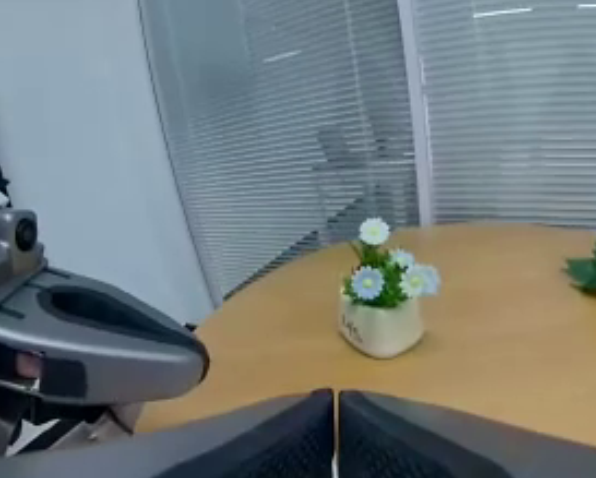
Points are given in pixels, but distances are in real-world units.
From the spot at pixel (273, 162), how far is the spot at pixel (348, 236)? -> The distance is about 39.1 centimetres.
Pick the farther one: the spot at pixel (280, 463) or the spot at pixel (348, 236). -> The spot at pixel (348, 236) is the farther one.
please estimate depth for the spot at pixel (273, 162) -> The camera is 121.4 centimetres from the spot at pixel (273, 162).
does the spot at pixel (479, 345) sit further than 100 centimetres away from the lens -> No.
